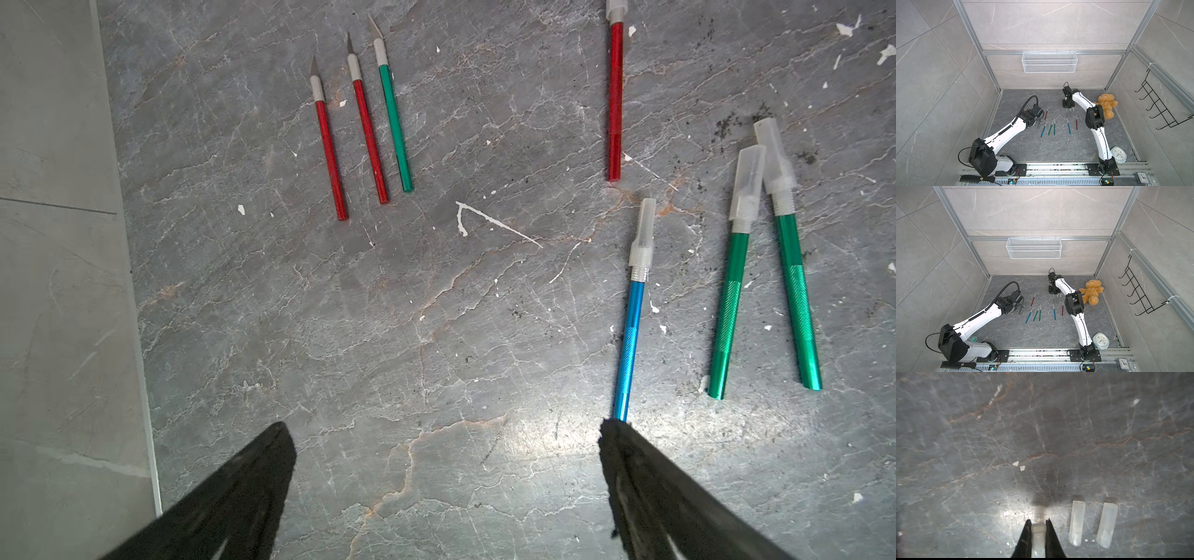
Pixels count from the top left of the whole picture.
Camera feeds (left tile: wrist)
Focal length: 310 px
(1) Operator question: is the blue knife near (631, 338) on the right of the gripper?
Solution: yes
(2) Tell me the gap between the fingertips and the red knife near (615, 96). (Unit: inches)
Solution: Around 8.5 in, I'd say.
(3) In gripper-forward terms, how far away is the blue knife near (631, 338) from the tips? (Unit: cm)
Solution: Close to 9.6 cm.
